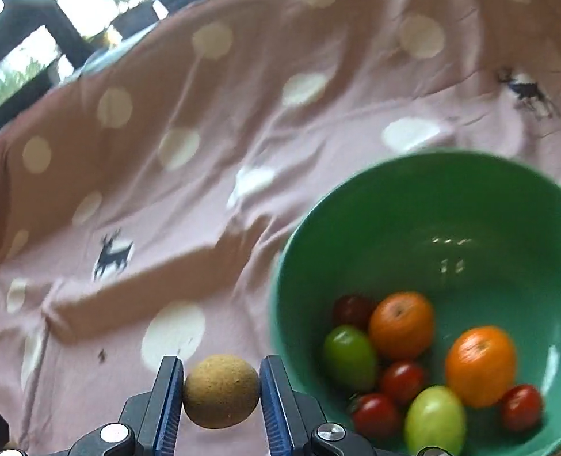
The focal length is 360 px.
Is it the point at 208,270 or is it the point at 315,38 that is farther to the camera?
the point at 315,38

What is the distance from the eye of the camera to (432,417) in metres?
0.153

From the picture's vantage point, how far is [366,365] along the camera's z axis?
195 mm

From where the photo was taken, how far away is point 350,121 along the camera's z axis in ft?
1.400

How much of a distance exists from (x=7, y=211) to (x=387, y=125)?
69.2 centimetres

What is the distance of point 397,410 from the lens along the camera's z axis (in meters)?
0.175

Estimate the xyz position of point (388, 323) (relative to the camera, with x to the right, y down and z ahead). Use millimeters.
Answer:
(66, 54, 200)

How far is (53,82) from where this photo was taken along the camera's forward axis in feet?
3.382

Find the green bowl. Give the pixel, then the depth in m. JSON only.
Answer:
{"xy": [512, 202], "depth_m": 0.205}

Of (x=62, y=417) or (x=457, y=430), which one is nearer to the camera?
(x=457, y=430)

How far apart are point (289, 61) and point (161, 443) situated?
0.523 metres

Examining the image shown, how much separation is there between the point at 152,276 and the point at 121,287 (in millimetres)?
37

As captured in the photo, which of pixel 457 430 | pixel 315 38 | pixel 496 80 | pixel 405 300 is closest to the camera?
pixel 457 430

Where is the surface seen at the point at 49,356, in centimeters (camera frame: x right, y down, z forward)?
(-24.2, 13.2, 29.9)

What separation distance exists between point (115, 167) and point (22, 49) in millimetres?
890

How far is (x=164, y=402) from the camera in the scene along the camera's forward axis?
0.269 feet

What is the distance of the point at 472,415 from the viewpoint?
0.164 metres

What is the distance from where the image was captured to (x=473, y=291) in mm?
224
